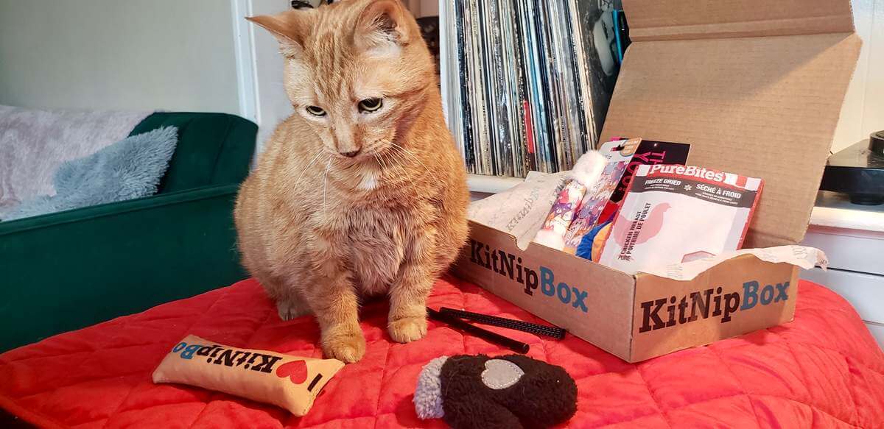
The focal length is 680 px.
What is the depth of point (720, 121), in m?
0.670
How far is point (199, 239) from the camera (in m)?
0.843
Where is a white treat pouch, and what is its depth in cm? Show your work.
Location: (679, 216)
Opposite edges: (605, 243), (762, 186)
Span in pixels = √((762 − 605)² + (243 − 186)²) = 167 px
True span ≈ 15.0 cm
Depth = focal length × true span / span in pixels = 680 × 15.0 / 167 = 61.1 cm
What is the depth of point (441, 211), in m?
0.594
